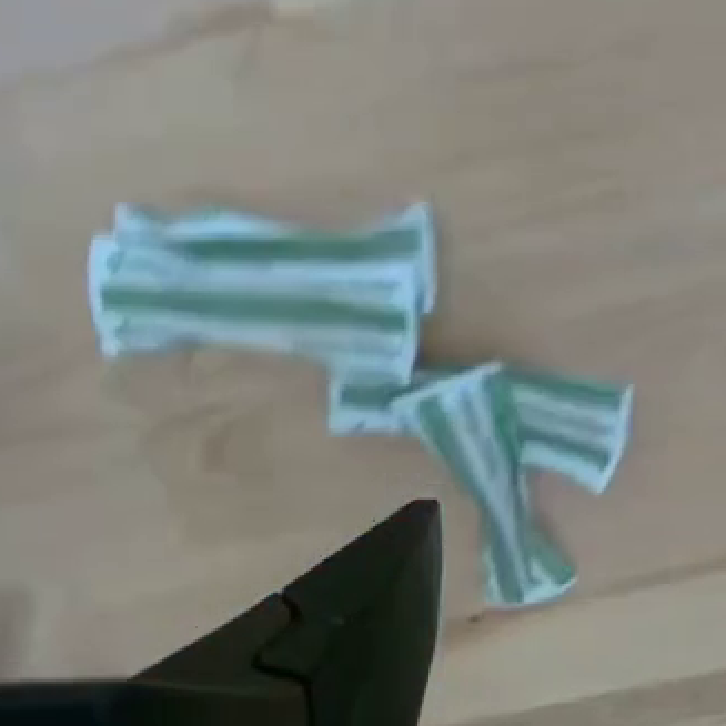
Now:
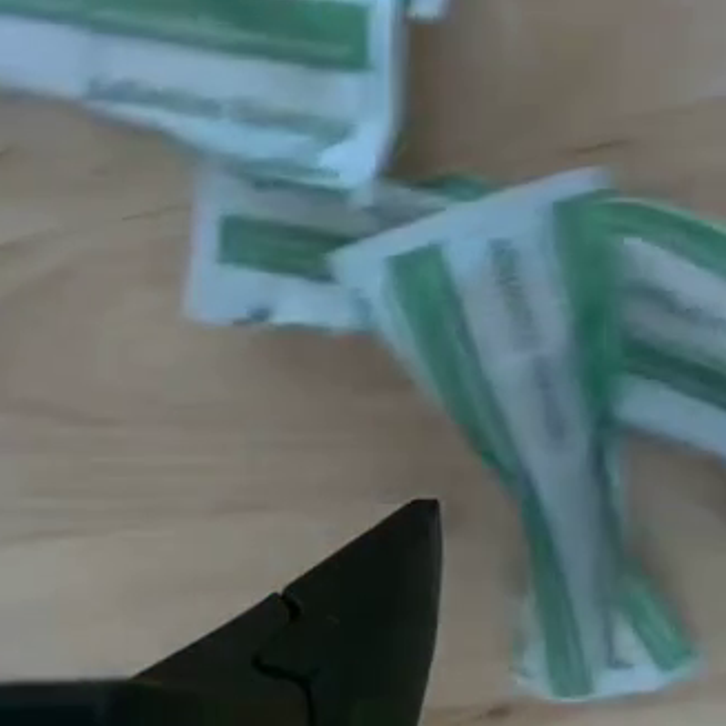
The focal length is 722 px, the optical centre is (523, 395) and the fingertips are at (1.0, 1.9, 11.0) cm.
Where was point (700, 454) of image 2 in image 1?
[560, 475]
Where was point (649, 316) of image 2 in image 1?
[529, 417]
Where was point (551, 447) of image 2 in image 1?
[492, 477]
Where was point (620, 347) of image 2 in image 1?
[516, 431]
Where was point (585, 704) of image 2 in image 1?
[520, 608]
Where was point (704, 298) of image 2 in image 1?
[551, 408]
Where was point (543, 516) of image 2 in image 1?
[490, 509]
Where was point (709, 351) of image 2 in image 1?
[557, 430]
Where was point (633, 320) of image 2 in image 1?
[522, 419]
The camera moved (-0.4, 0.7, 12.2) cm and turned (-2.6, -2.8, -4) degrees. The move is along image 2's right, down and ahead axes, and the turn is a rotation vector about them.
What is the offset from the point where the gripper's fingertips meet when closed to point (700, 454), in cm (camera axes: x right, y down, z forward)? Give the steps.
Match in image 1: (560, 475)
Lens distortion: small
Corrected for the turn = (560, 475) rotated by (2.6, 2.8, 4) degrees = (591, 446)
Shift in x = 591 - 700 = -109 px
Pixels from centre = 591 - 523 = 68 px
Depth = (focal length · move right - pixels from centre · move ahead) / shift = (722 · (-0.4) - 68 · 12.2) / (-109) = (-288.8 - 829.6) / (-109) = -1118.4 / (-109) = 10.3 cm
Right of the camera = (x - centre x) · depth / focal length = (700 - 523) · 10.3 / 722 = 2.5 cm
Down from the camera = (y - centre y) · depth / focal length = (454 - 395) · 10.3 / 722 = 0.8 cm
Offset = (right, down, depth) - fingertips = (2.5, 0.8, 10.3) - (1.0, 1.9, 11.0) = (1.5, -1.1, -0.7) cm
Would closing now pinch that exact spot? maybe
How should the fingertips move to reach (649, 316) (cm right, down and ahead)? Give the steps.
Match in image 1: (529, 417)
Lens distortion: small
Corrected for the turn = (529, 417) rotated by (2.6, 2.8, 4) degrees = (564, 386)
Shift in x = 564 - 649 = -85 px
Pixels from centre = 564 - 523 = 41 px
Depth = (focal length · move right - pixels from centre · move ahead) / shift = (722 · (-0.4) - 41 · 12.2) / (-85) = (-288.8 - 500.2) / (-85) = -789 / (-85) = 9.3 cm
Right of the camera = (x - centre x) · depth / focal length = (649 - 523) · 9.3 / 722 = 1.6 cm
Down from the camera = (y - centre y) · depth / focal length = (316 - 395) · 9.3 / 722 = -1.0 cm
Offset = (right, down, depth) - fingertips = (1.6, -1.0, 9.3) - (1.0, 1.9, 11.0) = (0.6, -2.9, -1.7) cm
Would closing now pinch that exact spot? no
